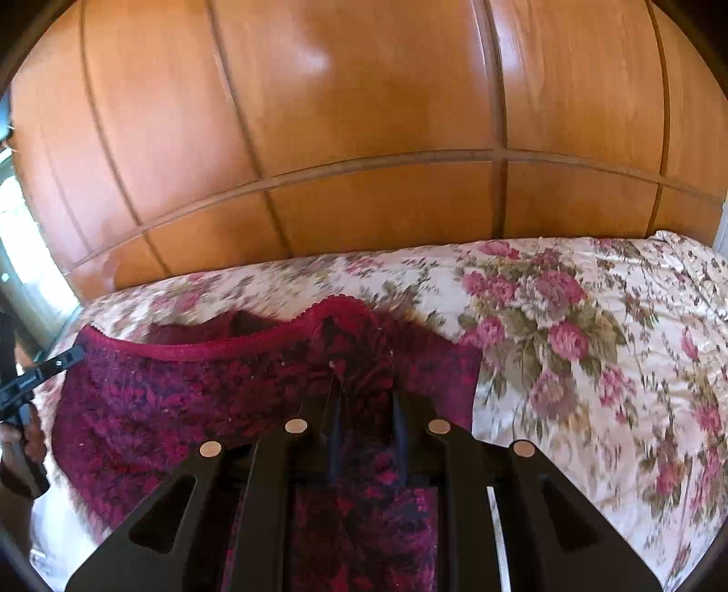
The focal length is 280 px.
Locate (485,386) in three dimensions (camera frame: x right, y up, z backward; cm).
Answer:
(12.7, -8.2, -26.5)

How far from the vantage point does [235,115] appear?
37.5 centimetres

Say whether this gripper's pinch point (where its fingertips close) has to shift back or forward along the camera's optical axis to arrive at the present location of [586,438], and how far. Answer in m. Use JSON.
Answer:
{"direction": "forward", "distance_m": 0.060}

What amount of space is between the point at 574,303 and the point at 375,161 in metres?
0.374

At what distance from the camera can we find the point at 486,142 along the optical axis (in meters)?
0.351

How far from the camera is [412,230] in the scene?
0.498 metres

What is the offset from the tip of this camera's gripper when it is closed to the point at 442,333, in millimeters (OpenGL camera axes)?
(92, 6, -193)

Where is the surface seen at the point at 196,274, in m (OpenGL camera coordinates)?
(-0.392, 0.076, -0.578)

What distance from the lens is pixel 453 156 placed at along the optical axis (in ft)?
1.260

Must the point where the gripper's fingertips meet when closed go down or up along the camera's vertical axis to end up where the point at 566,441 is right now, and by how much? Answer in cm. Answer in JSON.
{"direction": "down", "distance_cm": 9.3}

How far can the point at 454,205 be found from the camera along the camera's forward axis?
0.447 m

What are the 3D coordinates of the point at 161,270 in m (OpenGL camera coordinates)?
(-0.583, 0.105, -0.657)

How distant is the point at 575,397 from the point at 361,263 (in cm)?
36.6

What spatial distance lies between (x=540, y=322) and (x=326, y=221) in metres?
0.401

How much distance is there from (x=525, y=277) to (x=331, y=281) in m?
0.287

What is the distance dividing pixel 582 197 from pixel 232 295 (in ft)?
2.160

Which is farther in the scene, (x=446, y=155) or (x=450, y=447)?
(x=446, y=155)

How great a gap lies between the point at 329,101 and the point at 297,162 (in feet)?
0.410

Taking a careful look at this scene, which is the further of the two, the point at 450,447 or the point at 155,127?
the point at 155,127

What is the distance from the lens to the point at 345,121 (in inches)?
14.69

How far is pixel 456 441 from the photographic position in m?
0.067

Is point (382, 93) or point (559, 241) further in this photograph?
point (559, 241)

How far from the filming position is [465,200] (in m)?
0.436

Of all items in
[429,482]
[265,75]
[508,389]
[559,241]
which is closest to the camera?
[429,482]

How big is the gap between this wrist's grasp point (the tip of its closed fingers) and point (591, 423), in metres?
0.256

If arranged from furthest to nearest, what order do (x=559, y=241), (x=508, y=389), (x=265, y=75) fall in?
1. (x=559, y=241)
2. (x=265, y=75)
3. (x=508, y=389)

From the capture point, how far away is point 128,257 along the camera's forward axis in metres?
0.636
